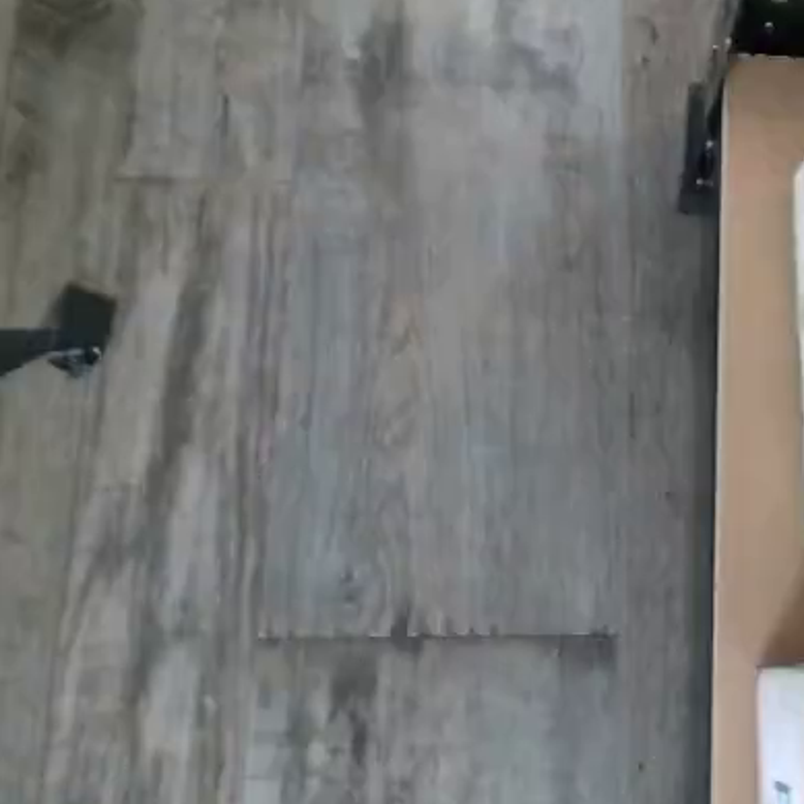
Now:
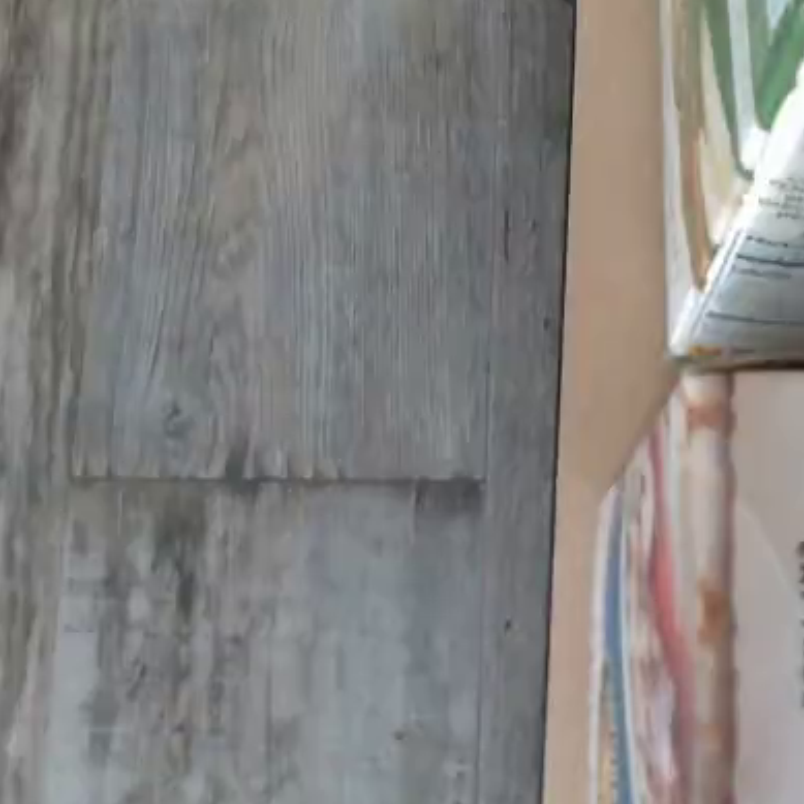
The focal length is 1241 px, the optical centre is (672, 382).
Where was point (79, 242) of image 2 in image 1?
[261, 426]
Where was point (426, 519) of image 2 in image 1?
[567, 671]
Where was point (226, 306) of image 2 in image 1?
[391, 482]
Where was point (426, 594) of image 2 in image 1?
[570, 739]
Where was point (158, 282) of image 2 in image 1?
[331, 461]
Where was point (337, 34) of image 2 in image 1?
[483, 242]
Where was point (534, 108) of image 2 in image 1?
[653, 306]
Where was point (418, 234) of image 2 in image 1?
[556, 417]
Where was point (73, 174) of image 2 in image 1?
[254, 365]
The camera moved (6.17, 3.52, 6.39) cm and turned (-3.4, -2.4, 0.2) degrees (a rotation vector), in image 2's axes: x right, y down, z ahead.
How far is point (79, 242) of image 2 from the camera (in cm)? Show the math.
In image 1: (261, 426)
Lens distortion: small
Corrected for the turn = (261, 426) rotated by (3.4, 2.4, -0.2) degrees = (318, 354)
Disparity in x = 318 - 79 = 239 px
Pixels from centre = 318 - 672 = -354 px
Depth = (focal length * move right - pixels from centre * move ahead) / disparity = (1241 * 6.17 - (-354) * 6.39) / 239 = (7656.97 - (-2262.06)) / 239 = 9919.03 / 239 = 41.5 cm
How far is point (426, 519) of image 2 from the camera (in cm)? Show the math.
In image 1: (567, 671)
Lens distortion: small
Corrected for the turn = (567, 671) rotated by (3.4, 2.4, -0.2) degrees = (621, 594)
Disparity in x = 621 - 426 = 195 px
Pixels from centre = 621 - 672 = -51 px
Depth = (focal length * move right - pixels from centre * move ahead) / disparity = (1241 * 6.17 - (-51) * 6.39) / 195 = (7656.97 - (-325.89)) / 195 = 7982.86 / 195 = 40.9 cm
